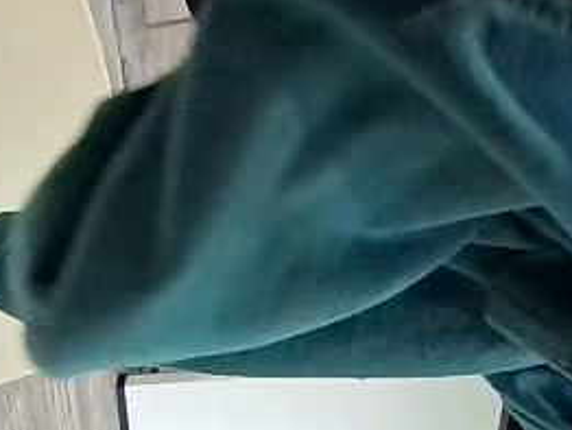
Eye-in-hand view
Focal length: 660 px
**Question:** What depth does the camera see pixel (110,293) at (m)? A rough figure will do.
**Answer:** That's 0.13 metres.

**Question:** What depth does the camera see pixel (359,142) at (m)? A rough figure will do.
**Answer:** That's 0.11 metres.

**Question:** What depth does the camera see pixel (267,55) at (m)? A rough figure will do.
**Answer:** That's 0.10 metres.

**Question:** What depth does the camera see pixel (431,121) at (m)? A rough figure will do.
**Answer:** That's 0.10 metres.

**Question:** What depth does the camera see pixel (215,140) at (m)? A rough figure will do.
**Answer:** That's 0.11 metres.

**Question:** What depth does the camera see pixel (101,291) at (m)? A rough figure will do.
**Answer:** That's 0.13 metres.

